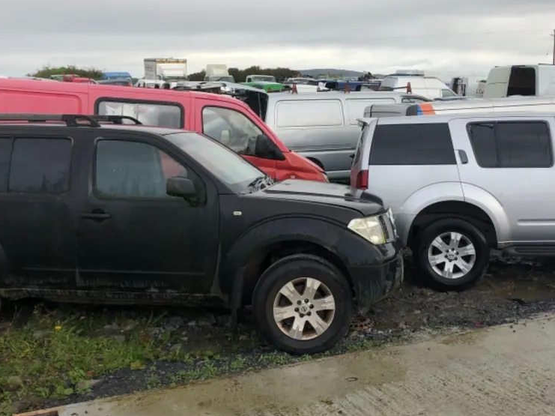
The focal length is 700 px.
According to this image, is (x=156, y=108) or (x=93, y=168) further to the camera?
(x=156, y=108)

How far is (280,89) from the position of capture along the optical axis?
78.9ft

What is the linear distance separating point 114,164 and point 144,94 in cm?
340

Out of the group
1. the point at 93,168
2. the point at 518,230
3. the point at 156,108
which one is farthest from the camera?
the point at 156,108

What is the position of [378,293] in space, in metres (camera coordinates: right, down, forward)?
(0.76, 0.64, 5.32)

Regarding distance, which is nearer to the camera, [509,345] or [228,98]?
[509,345]

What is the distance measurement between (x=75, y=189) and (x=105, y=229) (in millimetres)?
412

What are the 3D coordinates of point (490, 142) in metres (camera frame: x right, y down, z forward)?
(2.21, -0.68, 7.17)

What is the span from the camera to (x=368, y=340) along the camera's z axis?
555 centimetres

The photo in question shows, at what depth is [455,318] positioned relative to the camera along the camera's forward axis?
20.0 ft

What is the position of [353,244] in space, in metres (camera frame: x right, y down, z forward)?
(0.57, 0.27, 5.26)

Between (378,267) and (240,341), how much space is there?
4.14 ft

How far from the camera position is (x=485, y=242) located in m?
6.90

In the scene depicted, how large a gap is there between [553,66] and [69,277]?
14228 millimetres

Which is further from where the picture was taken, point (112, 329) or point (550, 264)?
point (550, 264)

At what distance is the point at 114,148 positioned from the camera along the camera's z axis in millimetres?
5651

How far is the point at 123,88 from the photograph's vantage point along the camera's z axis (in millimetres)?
8926

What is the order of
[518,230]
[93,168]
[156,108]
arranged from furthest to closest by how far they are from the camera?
[156,108] > [518,230] > [93,168]

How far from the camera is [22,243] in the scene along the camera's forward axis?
5620 millimetres

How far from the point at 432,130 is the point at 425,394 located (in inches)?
139

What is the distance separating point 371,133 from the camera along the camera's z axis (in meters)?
7.36

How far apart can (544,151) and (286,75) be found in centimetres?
5883

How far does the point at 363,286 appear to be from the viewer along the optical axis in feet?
17.3
